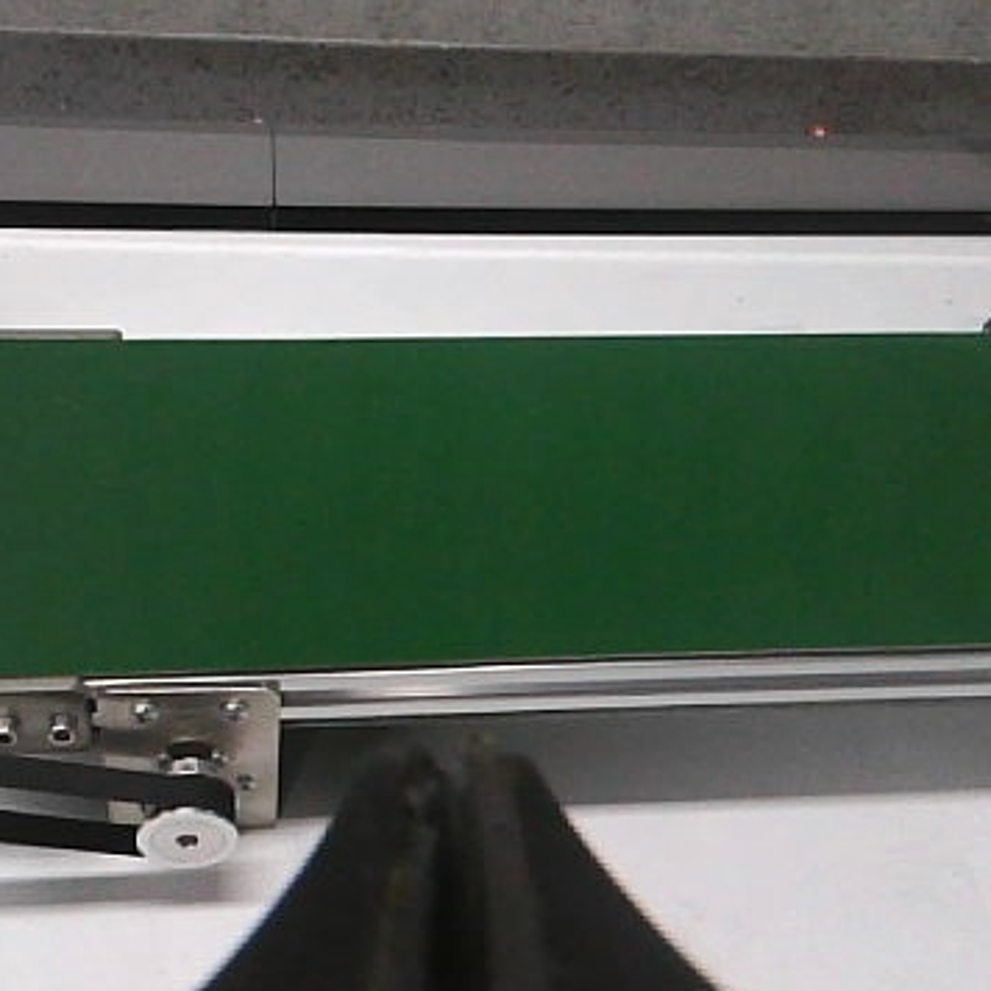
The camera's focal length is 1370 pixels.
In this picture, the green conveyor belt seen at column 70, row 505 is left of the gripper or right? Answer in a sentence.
With the gripper as reference, the green conveyor belt seen at column 70, row 505 sits to the left.
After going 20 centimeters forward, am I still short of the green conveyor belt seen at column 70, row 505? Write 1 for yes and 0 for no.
1
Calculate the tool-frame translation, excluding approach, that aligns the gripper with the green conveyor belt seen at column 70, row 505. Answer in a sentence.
In the gripper frame, pointing the fingers straight at the green conveyor belt seen at column 70, row 505 calls for a shift of 10.9 centimeters left and 6.5 centimeters down.
